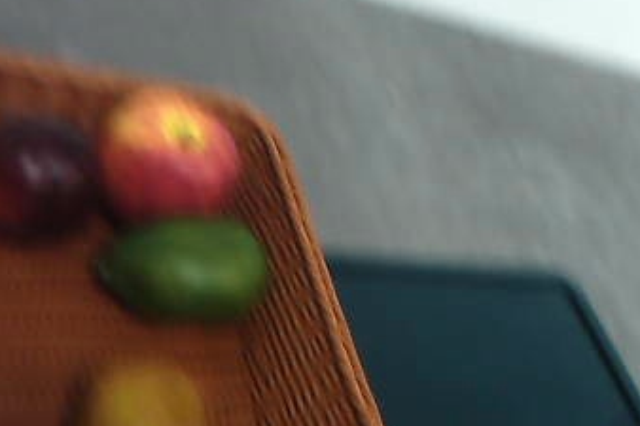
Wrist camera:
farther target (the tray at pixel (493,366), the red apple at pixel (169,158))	The tray.
